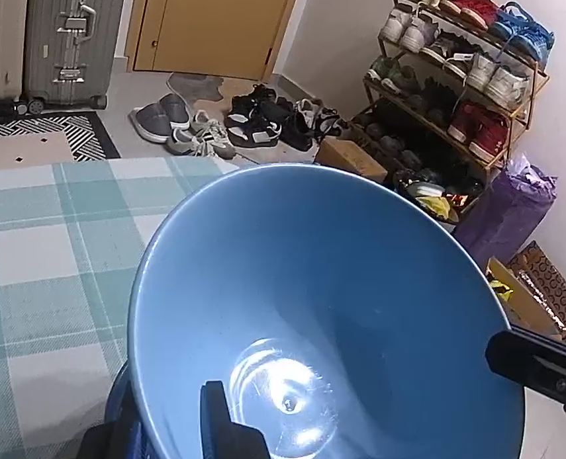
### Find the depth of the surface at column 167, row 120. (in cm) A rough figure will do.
160 centimeters from the camera.

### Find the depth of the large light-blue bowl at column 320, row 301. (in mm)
The large light-blue bowl at column 320, row 301 sits about 223 millimeters away.

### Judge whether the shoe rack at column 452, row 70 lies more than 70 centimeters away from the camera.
Yep.

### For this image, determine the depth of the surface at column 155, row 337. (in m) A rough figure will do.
Estimated at 0.13 meters.

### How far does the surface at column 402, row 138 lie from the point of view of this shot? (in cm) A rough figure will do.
It's about 178 centimeters away.

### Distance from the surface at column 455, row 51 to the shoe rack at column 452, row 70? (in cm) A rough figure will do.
~12 centimeters

